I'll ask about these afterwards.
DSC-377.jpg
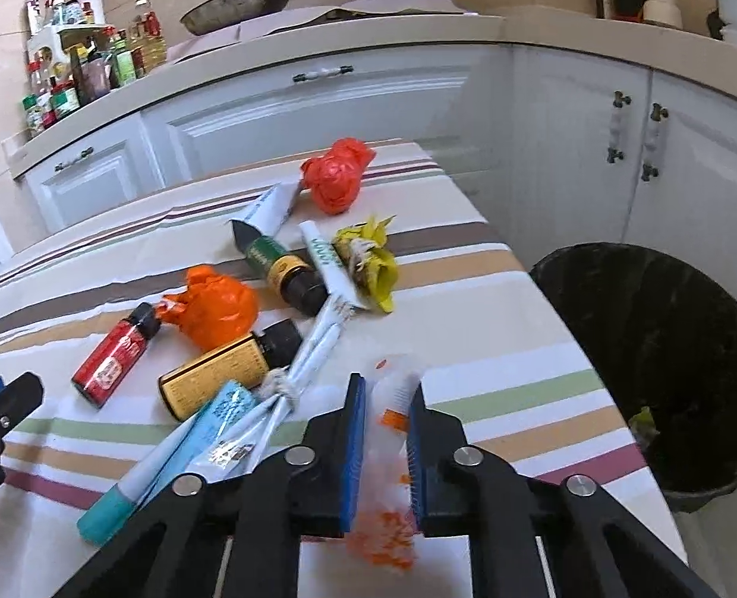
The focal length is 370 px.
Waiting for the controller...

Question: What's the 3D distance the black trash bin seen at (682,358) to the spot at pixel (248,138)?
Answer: 829 mm.

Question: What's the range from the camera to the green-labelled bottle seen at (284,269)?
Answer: 200 mm.

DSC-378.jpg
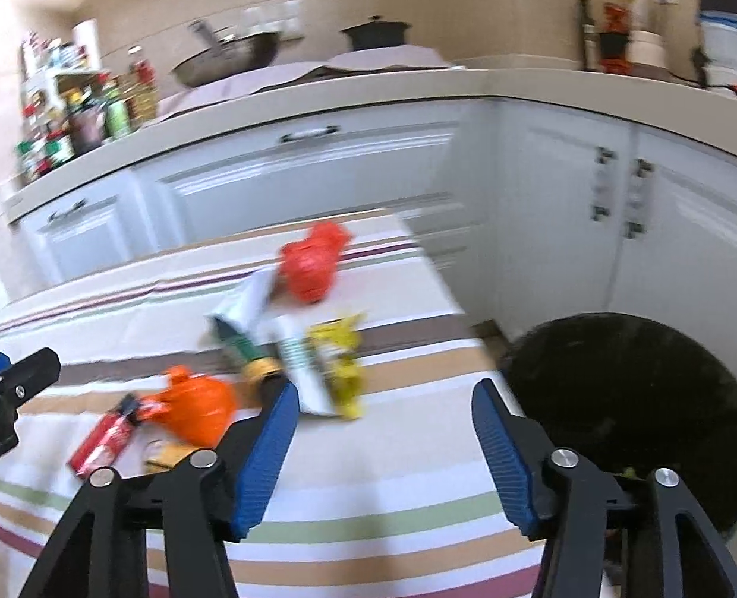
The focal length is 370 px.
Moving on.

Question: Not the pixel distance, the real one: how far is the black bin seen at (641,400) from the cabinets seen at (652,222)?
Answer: 250 mm.

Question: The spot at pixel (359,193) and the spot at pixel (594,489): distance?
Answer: 770 mm.

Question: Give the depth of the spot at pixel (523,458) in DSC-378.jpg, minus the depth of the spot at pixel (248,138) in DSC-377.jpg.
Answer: -614 mm.

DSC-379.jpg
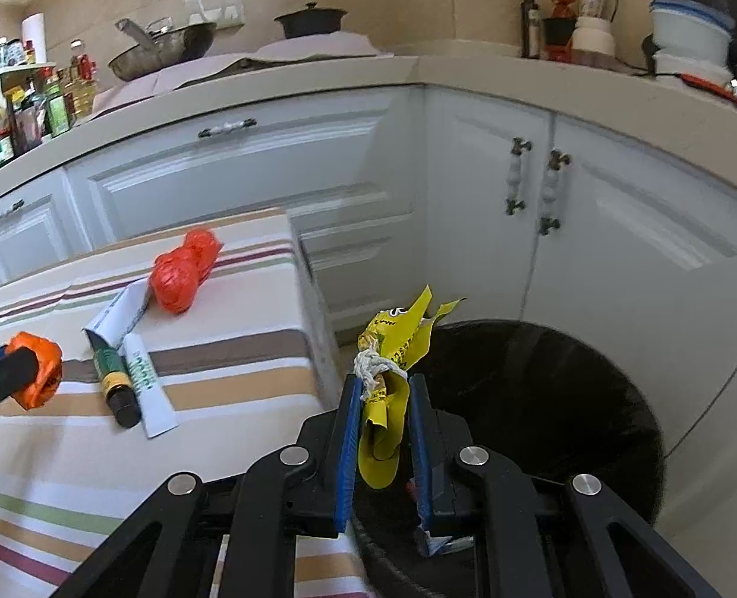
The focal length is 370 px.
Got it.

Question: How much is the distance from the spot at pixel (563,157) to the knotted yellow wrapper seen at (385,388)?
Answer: 415 mm.

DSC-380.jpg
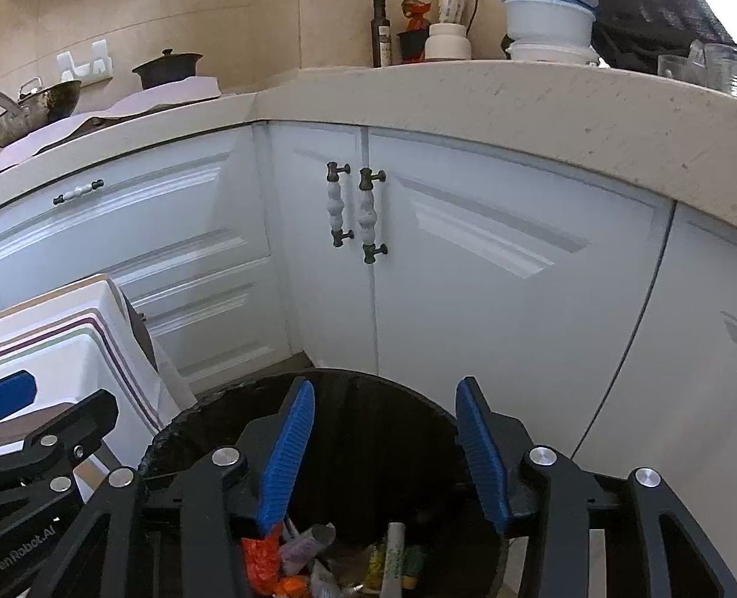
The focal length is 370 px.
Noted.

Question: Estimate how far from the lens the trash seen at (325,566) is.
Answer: 302 mm.

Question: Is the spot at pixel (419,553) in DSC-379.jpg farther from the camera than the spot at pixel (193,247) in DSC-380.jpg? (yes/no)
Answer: No.

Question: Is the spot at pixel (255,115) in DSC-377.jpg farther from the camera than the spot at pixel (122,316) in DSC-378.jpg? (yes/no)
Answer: Yes.

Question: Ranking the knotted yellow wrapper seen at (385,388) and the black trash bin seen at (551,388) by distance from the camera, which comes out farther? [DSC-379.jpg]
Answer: The black trash bin.

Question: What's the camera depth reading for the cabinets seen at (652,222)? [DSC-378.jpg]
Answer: 390 mm.

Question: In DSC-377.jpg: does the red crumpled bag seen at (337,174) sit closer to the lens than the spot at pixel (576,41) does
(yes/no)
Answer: Yes.

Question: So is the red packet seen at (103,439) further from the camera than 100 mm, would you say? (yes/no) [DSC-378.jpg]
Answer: Yes.

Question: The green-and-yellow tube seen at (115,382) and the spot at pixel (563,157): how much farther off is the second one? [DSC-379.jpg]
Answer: 193 mm.

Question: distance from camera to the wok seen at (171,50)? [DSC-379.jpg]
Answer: 648 mm.

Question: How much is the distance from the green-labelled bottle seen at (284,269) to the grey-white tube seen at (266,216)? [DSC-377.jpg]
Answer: 77 mm.

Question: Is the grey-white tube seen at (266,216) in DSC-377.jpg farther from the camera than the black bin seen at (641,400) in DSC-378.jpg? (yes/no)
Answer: No.

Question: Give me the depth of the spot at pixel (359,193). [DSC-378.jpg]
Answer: 778 mm.

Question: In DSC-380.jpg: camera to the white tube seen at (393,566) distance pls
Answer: 286 mm.

